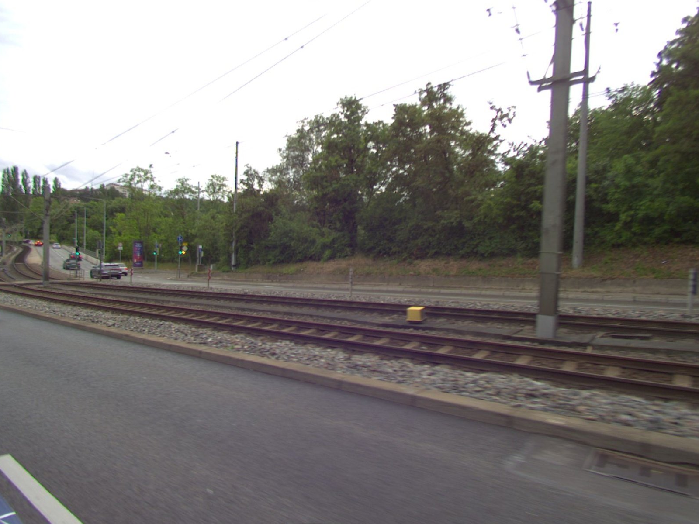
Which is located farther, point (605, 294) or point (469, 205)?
point (469, 205)

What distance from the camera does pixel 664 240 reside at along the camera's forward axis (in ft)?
63.5

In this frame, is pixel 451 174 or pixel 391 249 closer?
pixel 451 174

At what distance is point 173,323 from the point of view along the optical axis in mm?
11265

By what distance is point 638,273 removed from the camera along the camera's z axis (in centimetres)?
1845

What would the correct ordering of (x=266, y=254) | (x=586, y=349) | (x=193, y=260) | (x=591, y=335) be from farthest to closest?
1. (x=193, y=260)
2. (x=266, y=254)
3. (x=591, y=335)
4. (x=586, y=349)

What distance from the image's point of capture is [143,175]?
221ft

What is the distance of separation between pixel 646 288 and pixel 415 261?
37.9ft

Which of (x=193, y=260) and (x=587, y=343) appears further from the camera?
(x=193, y=260)

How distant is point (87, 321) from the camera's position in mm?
11247

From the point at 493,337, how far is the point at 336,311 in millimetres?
5225

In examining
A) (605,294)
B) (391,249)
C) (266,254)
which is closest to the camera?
(605,294)

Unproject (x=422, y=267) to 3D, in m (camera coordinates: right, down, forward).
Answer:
(4.22, 0.27, 25.81)

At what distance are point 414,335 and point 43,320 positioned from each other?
10.9 metres

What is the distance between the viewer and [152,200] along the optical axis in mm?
67256

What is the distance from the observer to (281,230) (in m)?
35.4

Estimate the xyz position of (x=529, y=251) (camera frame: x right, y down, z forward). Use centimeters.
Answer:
(892, -50, 2254)

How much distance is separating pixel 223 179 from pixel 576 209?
5584cm

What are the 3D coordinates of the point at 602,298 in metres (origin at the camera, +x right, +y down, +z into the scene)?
(9.62, 1.36, 17.48)

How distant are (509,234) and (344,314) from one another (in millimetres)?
13791

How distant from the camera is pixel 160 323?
11337 millimetres

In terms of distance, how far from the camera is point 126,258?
229 ft

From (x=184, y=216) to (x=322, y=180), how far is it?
130ft
